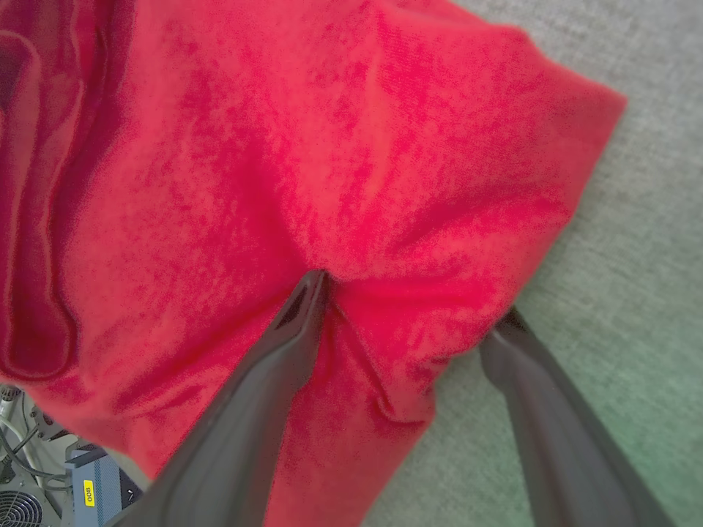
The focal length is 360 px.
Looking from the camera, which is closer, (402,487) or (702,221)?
(702,221)

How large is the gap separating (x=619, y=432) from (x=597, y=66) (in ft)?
0.231

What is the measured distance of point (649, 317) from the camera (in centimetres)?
5.9

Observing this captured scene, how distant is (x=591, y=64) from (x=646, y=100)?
1.2cm

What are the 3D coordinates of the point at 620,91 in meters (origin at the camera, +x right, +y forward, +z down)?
(0.048, 0.058, -0.031)

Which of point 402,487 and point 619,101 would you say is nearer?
point 619,101

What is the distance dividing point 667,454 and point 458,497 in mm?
45

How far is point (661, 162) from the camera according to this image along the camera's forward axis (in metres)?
0.056

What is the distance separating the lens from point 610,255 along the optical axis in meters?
0.061

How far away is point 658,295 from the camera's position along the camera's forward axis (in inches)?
2.29

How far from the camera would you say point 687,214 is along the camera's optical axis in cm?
5.5

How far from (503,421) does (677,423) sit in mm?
33

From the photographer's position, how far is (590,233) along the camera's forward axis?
0.203 feet

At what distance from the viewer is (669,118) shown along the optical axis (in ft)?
0.180

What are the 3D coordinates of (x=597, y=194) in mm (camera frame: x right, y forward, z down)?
(46, 61, -13)

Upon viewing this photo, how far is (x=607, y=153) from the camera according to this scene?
0.060 m
